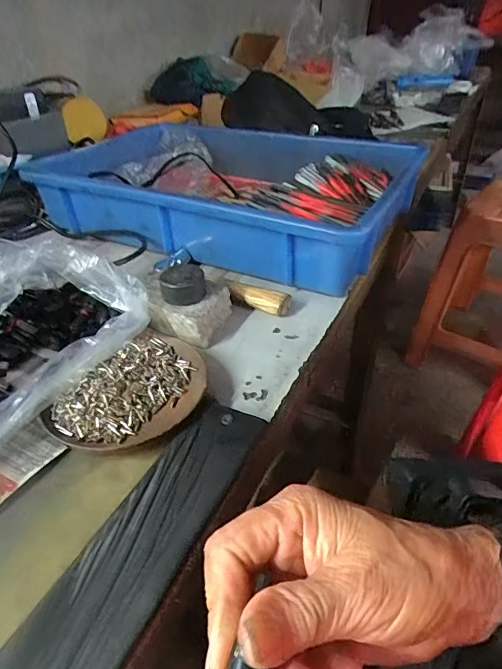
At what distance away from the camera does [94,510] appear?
25.3 cm

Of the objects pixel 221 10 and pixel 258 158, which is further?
pixel 221 10

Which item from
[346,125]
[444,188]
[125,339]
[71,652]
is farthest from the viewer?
[444,188]

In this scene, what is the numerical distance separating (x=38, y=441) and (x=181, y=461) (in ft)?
0.330

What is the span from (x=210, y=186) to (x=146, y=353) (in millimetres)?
406

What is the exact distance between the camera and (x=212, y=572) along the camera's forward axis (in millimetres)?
175

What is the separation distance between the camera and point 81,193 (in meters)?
0.507

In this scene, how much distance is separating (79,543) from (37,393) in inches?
4.11

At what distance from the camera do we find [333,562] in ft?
0.578

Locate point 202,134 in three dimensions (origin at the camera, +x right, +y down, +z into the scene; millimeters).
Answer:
(-75, -305, 673)

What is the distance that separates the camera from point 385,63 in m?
1.234

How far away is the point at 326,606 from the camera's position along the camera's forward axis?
6.27 inches

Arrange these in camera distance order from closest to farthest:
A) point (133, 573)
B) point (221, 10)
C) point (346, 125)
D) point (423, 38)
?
point (133, 573) → point (346, 125) → point (221, 10) → point (423, 38)

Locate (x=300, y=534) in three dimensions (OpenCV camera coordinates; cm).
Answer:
(2.1, 8.4, 18.5)

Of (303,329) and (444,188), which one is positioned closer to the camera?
(303,329)

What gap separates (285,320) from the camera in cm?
39.8

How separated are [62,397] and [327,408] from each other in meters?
0.645

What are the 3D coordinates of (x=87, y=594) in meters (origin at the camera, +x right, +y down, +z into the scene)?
(-0.078, 0.123, 0.209)

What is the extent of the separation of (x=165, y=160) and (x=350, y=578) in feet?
2.135

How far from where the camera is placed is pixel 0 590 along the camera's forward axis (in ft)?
0.721

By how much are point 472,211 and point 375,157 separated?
667mm

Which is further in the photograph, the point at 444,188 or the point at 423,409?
the point at 444,188

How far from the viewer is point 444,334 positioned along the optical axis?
123.5 centimetres
